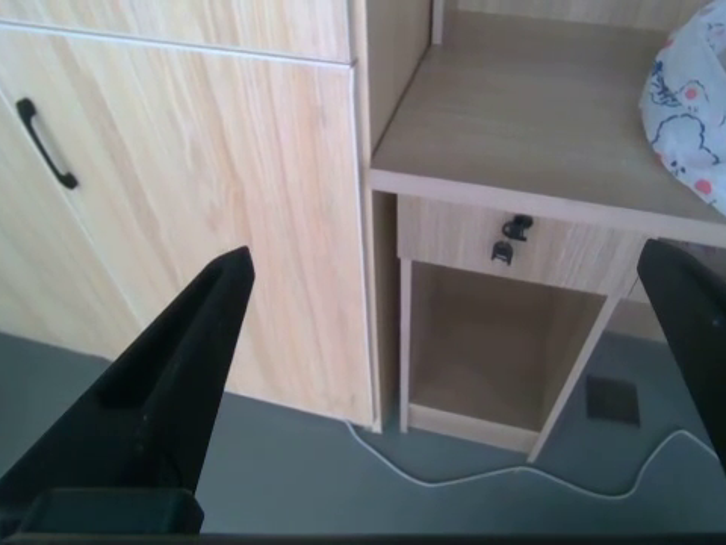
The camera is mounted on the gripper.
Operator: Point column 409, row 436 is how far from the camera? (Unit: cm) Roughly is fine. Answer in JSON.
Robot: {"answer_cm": 100}
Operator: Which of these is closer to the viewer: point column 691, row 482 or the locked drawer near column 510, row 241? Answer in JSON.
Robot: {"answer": "locked drawer near column 510, row 241"}
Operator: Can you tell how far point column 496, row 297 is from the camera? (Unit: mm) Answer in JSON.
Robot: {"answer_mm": 1038}
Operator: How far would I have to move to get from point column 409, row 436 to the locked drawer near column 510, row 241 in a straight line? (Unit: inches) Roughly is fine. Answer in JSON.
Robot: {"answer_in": 23}
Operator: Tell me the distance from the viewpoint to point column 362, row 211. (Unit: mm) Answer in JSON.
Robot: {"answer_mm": 562}
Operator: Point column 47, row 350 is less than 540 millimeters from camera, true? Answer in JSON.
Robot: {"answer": false}
